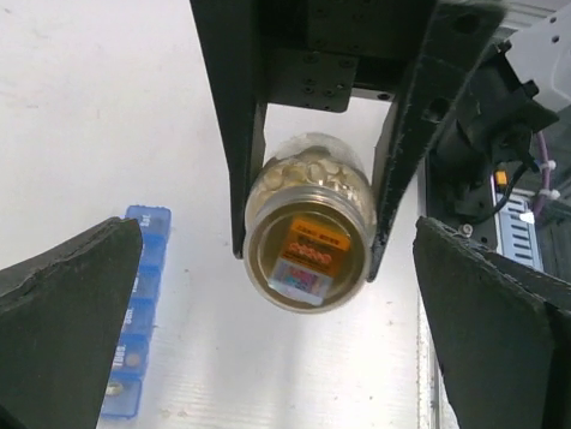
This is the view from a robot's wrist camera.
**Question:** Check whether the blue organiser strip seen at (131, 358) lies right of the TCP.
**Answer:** No

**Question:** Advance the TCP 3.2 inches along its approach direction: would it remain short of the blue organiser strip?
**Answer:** No

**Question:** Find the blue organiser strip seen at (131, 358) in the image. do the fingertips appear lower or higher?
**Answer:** Higher

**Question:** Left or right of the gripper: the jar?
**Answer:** right

